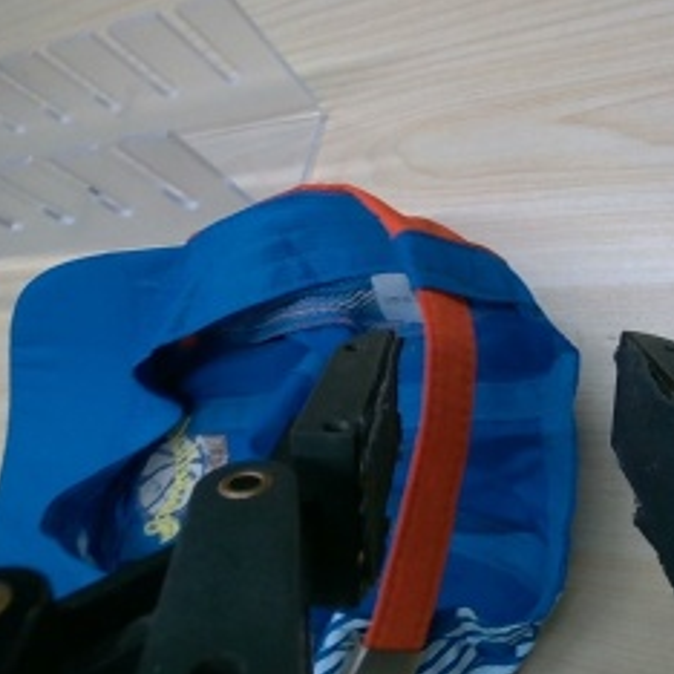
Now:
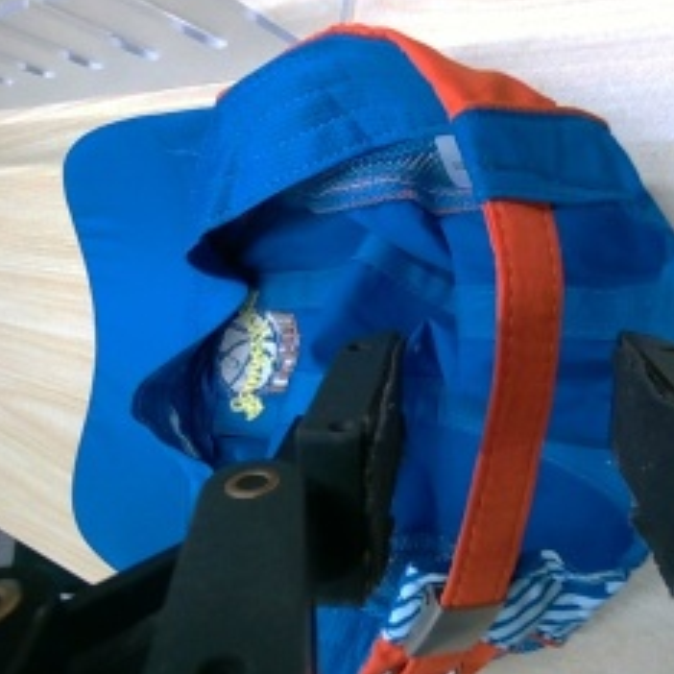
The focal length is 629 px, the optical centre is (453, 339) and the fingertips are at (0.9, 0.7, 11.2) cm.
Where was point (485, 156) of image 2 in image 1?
[419, 261]
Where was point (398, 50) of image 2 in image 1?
[353, 198]
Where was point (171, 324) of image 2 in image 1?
[97, 442]
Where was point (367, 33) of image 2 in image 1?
[327, 188]
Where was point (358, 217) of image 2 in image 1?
[301, 337]
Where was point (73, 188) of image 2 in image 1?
[23, 316]
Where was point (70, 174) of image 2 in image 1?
[25, 303]
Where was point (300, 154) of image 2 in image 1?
[257, 283]
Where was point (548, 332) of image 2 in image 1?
[466, 391]
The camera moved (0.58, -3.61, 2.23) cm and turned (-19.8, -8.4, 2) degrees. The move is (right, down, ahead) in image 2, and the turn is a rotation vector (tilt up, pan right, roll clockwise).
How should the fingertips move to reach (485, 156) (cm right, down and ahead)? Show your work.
Match in image 1: (419, 261)
Lens distortion: small
Without the rotation = (419, 261) rotated by (19.8, 8.4, -2) degrees = (507, 19)
Shift in y = 19 − 156 = -137 px
Pixels from centre = 19 − 339 = -320 px
Depth = (focal length × move down − pixels from centre × move ahead) ÷ shift = (629 × (-3.61) − (-320) × 2.23) ÷ (-137) = (-2270.69 − (-713.6)) ÷ (-137) = -1557.09 ÷ (-137) = 11.4 cm
Right of the camera = (x − centre x) × depth ÷ focal length = (485 − 453) × 11.4 ÷ 629 = 0.6 cm
Down from the camera = (y − centre y) × depth ÷ focal length = (156 − 339) × 11.4 ÷ 629 = -3.3 cm
From the fingertips = (right, down, depth) − fingertips = (0.6, -3.3, 11.4) − (0.9, 0.7, 11.2) = (-0.3, -4.0, 0.2) cm
Between the fingers? no
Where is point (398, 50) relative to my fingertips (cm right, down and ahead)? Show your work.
Match in image 1: (353, 198)
Lens distortion: small
Without the rotation = (353, 198) rotated by (19.8, 8.4, -2) degrees = (429, -54)
Shift in y = -54 − 50 = -104 px
Pixels from centre = -54 − 339 = -393 px
Depth = (focal length × move down − pixels from centre × move ahead) ÷ shift = (629 × (-3.61) − (-393) × 2.23) ÷ (-104) = (-2270.69 − (-876.39)) ÷ (-104) = -1394.3 ÷ (-104) = 13.4 cm
Right of the camera = (x − centre x) × depth ÷ focal length = (398 − 453) × 13.4 ÷ 629 = -1.2 cm
Down from the camera = (y − centre y) × depth ÷ focal length = (50 − 339) × 13.4 ÷ 629 = -6.2 cm
From the fingertips = (right, down, depth) − fingertips = (-1.2, -6.2, 13.4) − (0.9, 0.7, 11.2) = (-2.1, -6.9, 2.2) cm
Between the fingers? no
